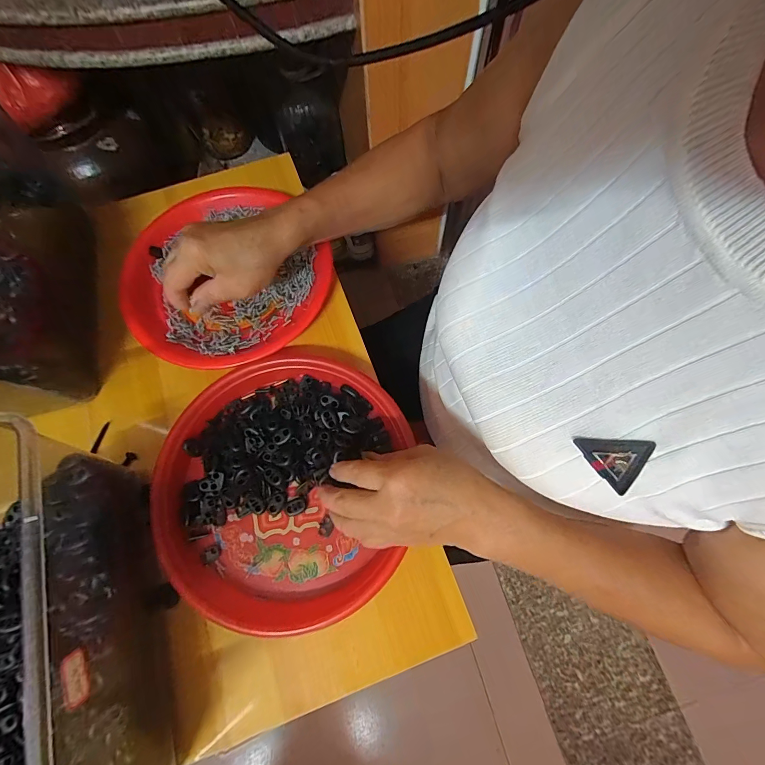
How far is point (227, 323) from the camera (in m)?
0.391
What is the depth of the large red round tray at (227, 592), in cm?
33.6
